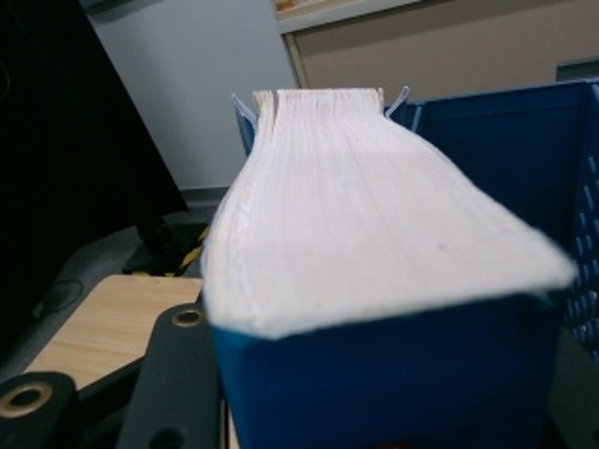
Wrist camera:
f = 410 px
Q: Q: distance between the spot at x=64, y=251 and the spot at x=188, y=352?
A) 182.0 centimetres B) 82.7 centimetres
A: A
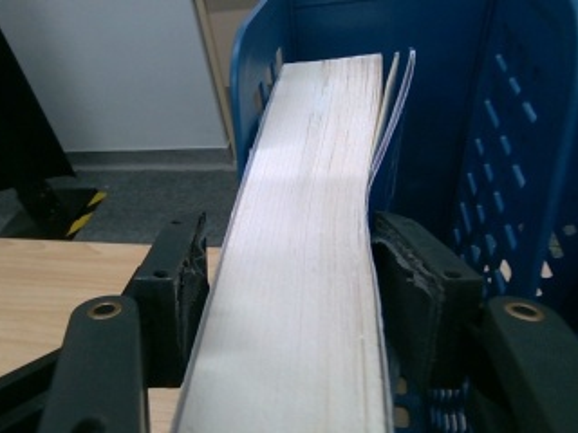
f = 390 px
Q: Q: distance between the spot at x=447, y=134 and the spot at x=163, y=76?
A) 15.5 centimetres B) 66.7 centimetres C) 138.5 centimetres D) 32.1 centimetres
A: C
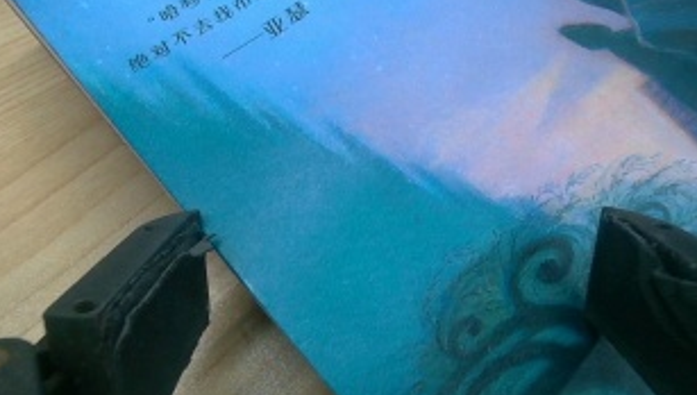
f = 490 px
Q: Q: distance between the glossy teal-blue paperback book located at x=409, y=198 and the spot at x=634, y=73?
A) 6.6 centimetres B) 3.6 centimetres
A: A
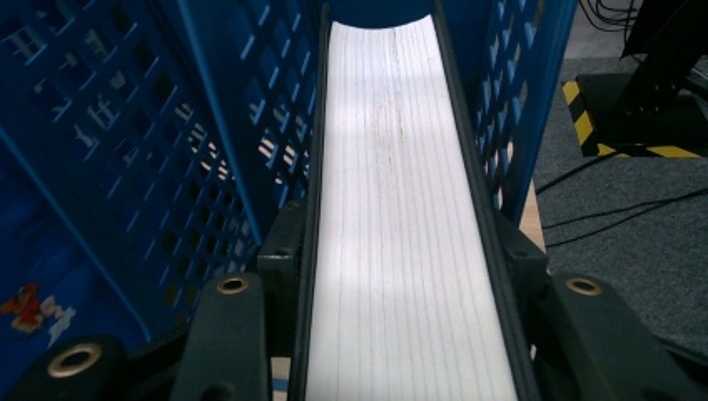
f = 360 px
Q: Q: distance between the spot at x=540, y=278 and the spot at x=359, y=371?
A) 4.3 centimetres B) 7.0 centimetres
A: A
